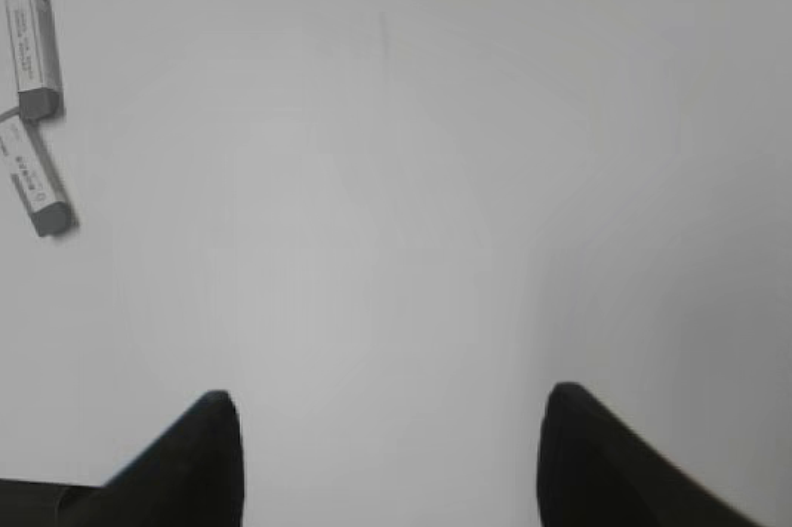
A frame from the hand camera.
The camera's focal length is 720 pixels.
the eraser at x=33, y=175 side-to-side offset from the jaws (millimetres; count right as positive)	-157
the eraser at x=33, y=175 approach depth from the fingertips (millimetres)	225
